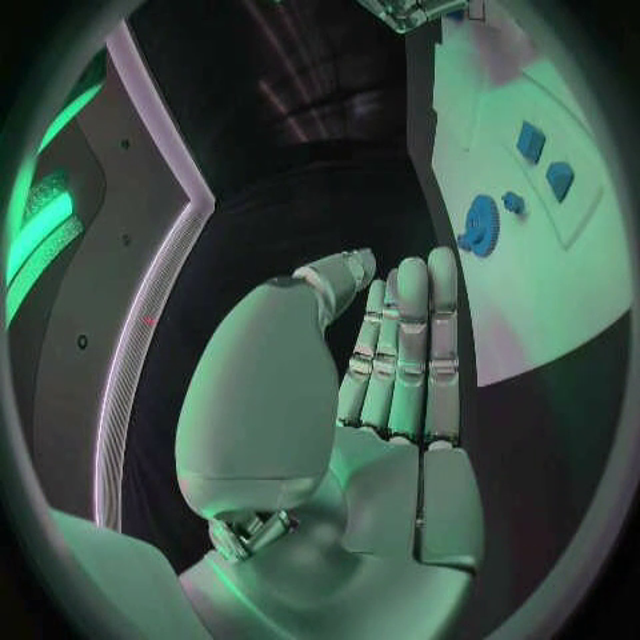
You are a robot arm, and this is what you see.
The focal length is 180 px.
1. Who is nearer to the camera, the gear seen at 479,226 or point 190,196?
That would be the gear seen at 479,226.
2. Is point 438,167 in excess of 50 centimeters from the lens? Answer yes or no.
No.
